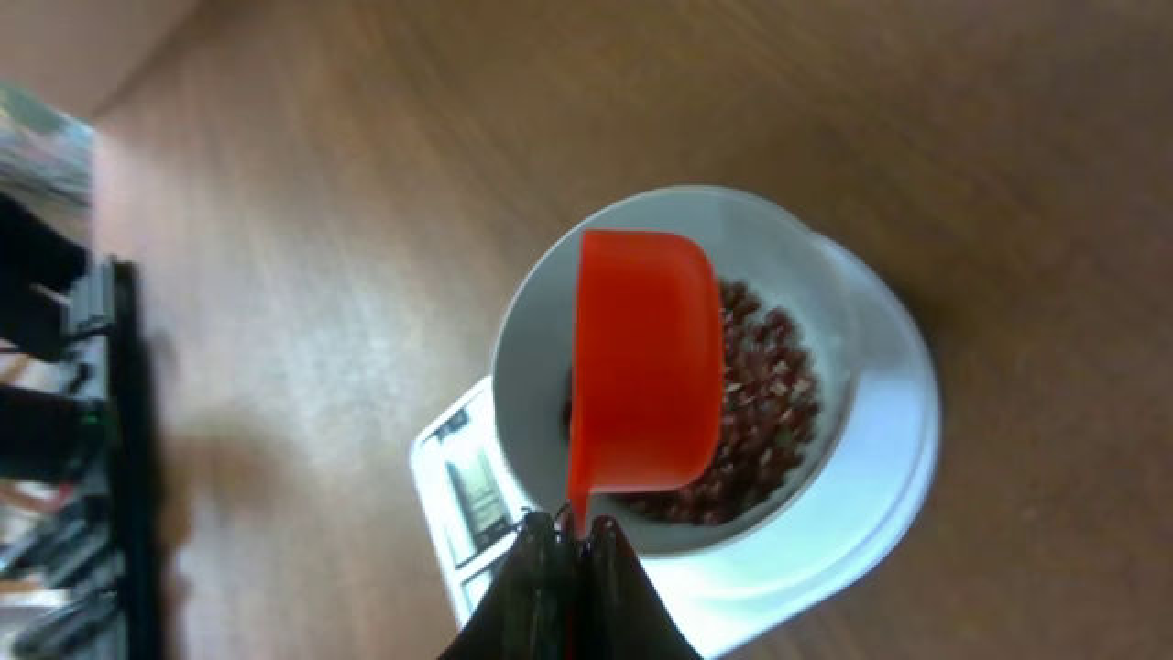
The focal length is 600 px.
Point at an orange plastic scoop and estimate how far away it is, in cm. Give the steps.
Pixel: (649, 354)
Edges: (643, 490), (651, 234)
Apparent size = √((651 − 643)² + (490 − 234)²) = 256 px
Real size ≈ 5.4 cm
Distance = focal length × real size ÷ apparent size = 600 × 5.4 ÷ 256 = 12.7 cm
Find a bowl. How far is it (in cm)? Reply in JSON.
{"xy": [756, 241], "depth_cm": 20.2}
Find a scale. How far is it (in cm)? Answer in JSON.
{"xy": [812, 550], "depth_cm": 19.1}
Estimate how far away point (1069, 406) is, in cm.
20.4
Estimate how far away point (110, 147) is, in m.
0.714
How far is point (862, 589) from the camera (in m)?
0.212
